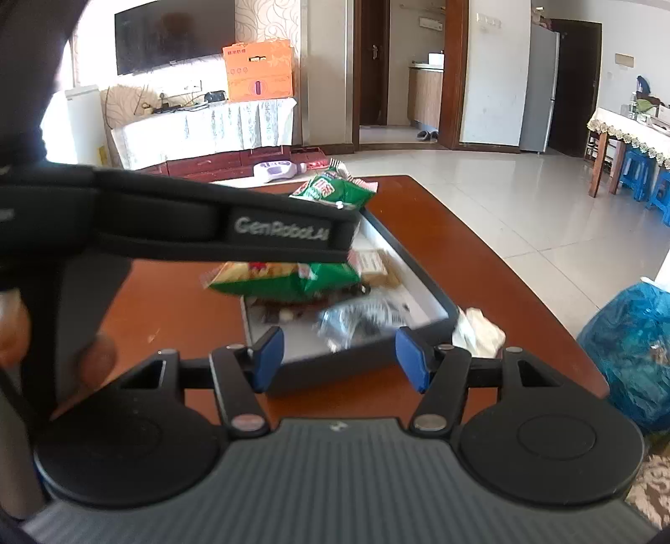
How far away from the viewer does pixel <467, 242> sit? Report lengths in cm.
40.0 cm.
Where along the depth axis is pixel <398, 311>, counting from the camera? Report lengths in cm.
23.6 cm.
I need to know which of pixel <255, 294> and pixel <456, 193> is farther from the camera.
Pixel <456, 193>.
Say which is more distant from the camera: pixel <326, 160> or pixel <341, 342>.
Pixel <326, 160>.
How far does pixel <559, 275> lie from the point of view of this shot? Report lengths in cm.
108.4 cm.
